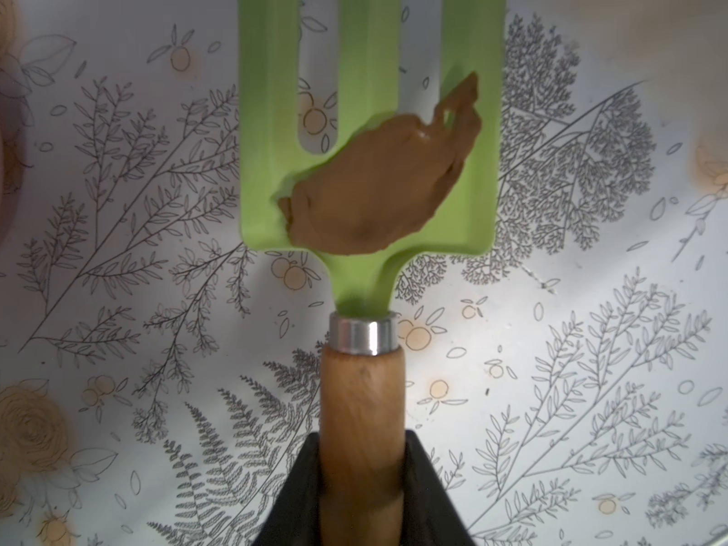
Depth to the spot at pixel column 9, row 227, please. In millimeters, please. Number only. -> 133
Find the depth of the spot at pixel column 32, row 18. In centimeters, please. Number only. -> 12.0
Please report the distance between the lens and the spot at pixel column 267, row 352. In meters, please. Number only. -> 0.139
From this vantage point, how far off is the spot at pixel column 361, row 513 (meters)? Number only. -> 0.076
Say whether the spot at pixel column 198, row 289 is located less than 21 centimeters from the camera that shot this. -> yes
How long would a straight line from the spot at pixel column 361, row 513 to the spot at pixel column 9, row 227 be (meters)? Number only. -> 0.184
